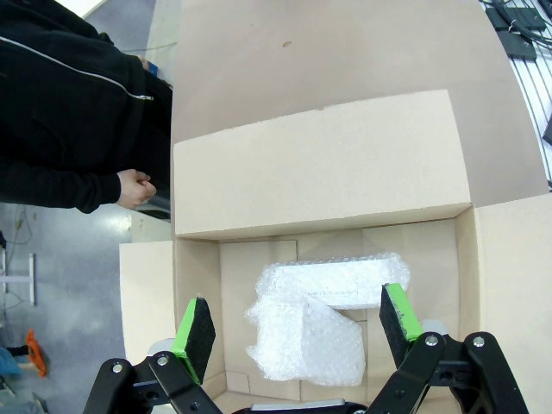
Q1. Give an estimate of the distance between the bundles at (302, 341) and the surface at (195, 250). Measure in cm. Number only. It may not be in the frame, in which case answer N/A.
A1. 21.7

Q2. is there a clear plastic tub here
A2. Nope

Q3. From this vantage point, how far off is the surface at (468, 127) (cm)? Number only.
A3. 36.1

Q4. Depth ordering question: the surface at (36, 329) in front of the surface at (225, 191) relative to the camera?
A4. Nope

